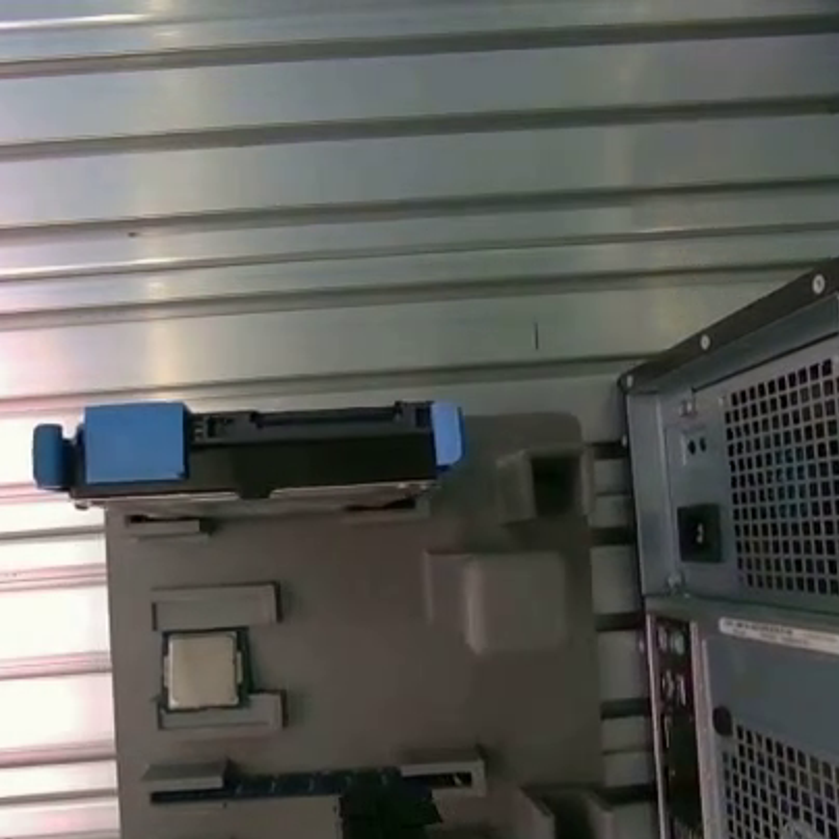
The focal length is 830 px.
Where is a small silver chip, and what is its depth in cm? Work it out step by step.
Location: (200, 659)
Endpoints: (164, 672), (239, 668)
Span in pixels = √((239 − 164)² + (672 − 668)²) = 75 px
Real span ≈ 3.2 cm
Distance from the camera = focal length × real span ÷ span in pixels = 830 × 3.2 ÷ 75 = 35.4 cm
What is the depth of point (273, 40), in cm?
38.7
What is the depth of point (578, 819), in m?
0.353
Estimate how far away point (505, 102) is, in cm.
38.8
